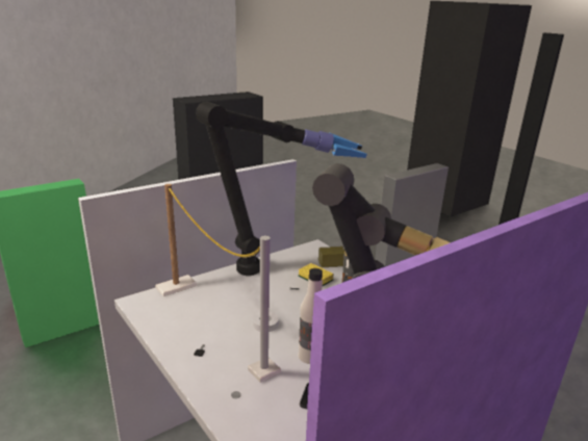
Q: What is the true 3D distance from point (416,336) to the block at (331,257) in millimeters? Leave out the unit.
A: 900
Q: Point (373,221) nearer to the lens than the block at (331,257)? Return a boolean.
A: true
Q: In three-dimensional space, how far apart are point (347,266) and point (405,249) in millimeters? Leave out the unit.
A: 367
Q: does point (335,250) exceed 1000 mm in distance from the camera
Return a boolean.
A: true
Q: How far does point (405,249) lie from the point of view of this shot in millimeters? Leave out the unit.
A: 1096
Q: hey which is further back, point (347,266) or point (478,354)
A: point (347,266)
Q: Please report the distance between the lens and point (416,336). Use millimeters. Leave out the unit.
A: 678
